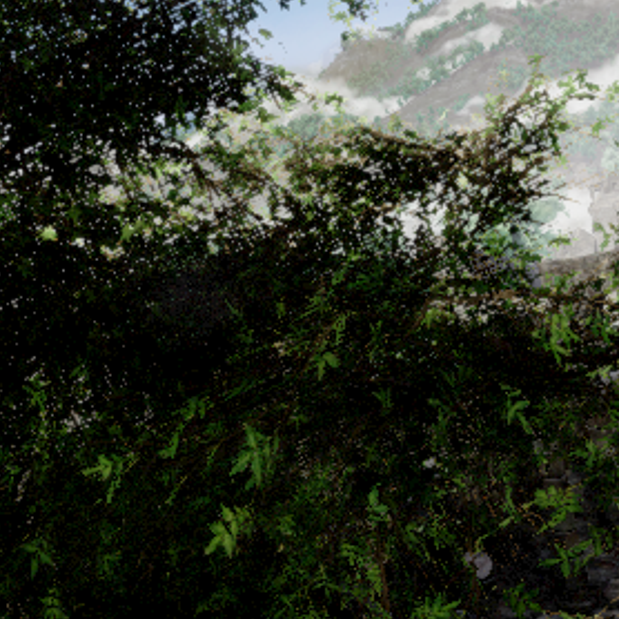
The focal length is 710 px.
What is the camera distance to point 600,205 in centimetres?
7979

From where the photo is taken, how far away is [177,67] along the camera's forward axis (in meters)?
3.66

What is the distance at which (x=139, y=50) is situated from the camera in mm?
3979

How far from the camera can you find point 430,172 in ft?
20.4

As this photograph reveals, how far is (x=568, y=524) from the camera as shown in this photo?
645 inches

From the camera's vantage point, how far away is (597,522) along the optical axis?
2030 centimetres
